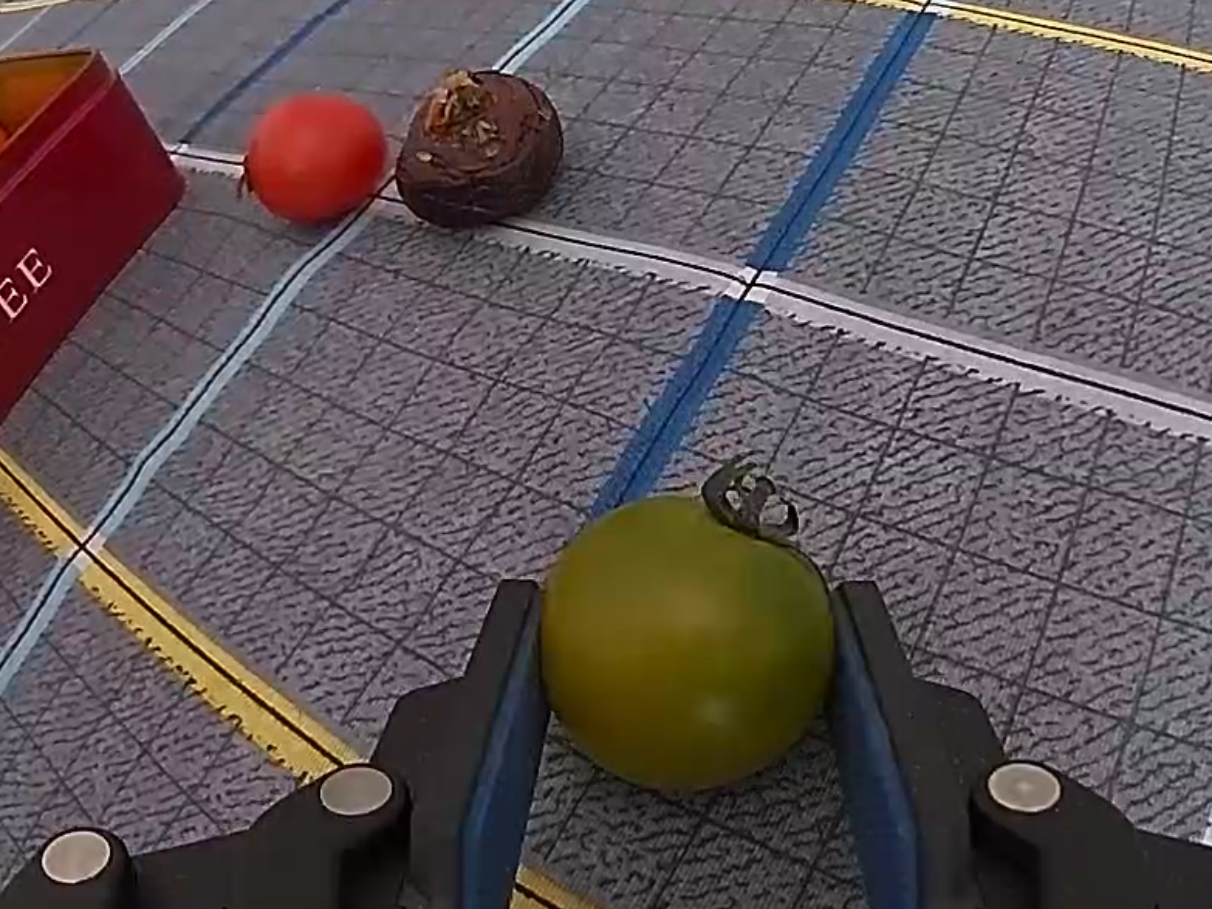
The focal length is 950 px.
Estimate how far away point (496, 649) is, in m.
0.099
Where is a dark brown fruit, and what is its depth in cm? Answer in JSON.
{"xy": [479, 154], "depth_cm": 19.4}
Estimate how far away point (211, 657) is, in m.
0.146
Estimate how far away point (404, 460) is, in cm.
16.6
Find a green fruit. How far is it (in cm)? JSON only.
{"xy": [686, 637], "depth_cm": 9.8}
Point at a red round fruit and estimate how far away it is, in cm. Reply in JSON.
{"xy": [316, 154], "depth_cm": 20.5}
